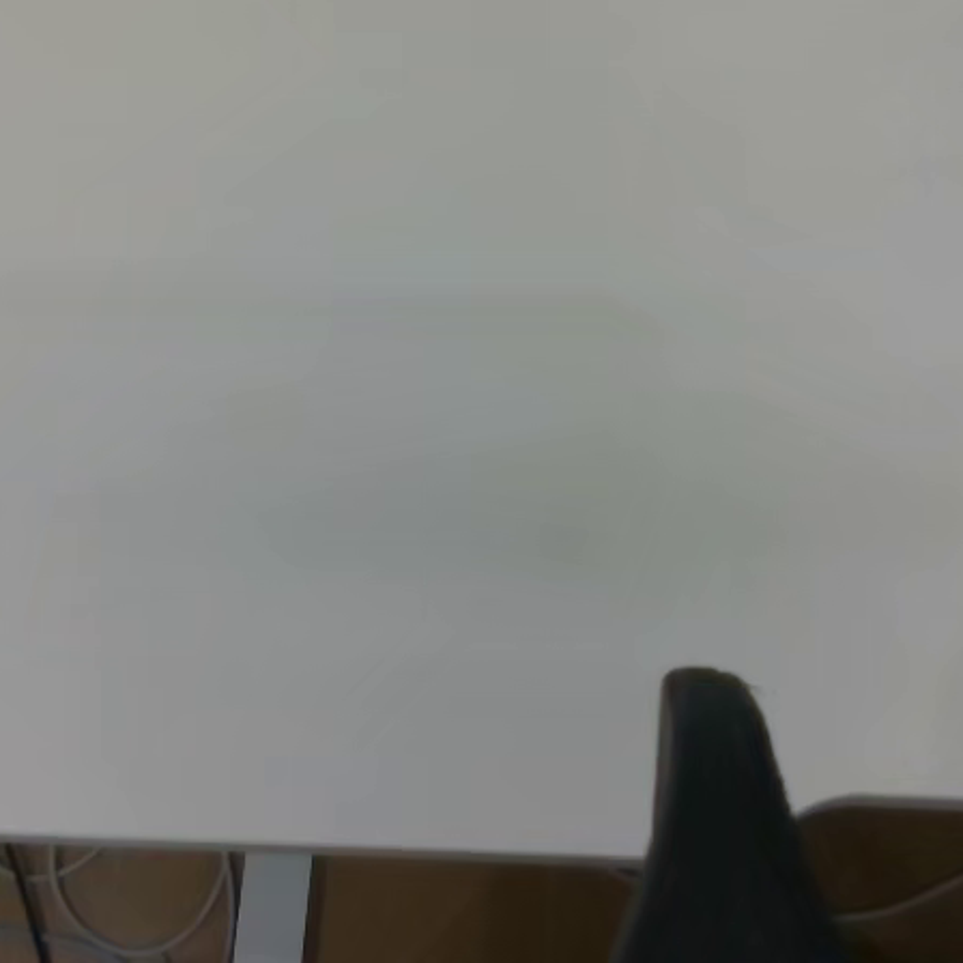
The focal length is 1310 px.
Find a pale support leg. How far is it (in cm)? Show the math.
Position in the image: (271, 912)
Edges: (242, 905), (306, 912)
Apparent size = sqrt((306 - 242)^2 + (912 - 905)^2) = 64 px
Physical size: about 6.0 cm
Distance = focal length * physical size / apparent size = 1310 * 6.0 / 64 = 122.8 cm
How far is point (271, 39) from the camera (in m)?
0.61
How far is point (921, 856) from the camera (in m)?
1.26
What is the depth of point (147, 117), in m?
0.59
